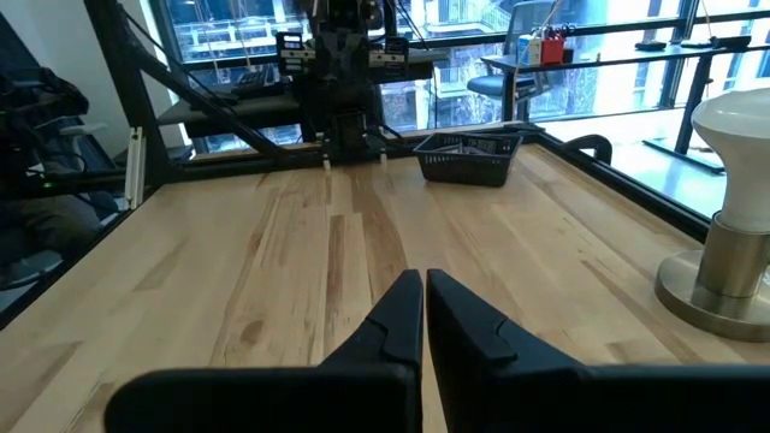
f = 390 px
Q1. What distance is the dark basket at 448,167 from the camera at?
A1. about 24.2 inches

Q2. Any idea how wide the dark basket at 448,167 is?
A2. about 5.7 inches

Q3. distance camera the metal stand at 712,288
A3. about 12.8 inches

